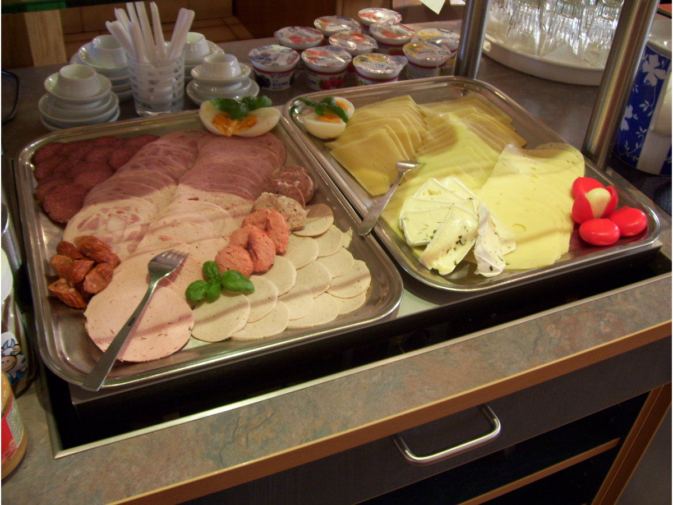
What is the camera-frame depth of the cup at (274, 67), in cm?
100.6
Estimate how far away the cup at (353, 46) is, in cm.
107.6
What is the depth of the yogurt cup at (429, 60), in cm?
106.1
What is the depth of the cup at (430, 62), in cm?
106.1
